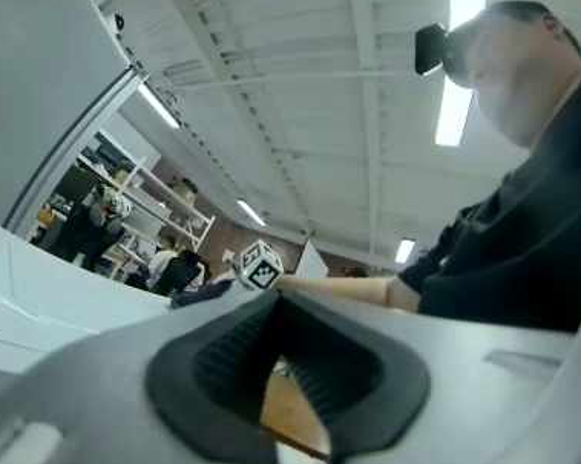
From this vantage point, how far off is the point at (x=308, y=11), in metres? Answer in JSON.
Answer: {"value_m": 1.200}
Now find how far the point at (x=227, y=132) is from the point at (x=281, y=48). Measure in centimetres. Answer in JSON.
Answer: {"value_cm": 165.3}
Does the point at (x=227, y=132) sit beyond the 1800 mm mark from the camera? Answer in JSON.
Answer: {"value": true}
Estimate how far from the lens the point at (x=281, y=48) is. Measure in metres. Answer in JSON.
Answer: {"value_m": 1.572}
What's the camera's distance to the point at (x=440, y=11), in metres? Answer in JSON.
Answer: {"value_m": 0.907}
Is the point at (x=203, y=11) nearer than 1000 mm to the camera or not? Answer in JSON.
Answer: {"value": false}
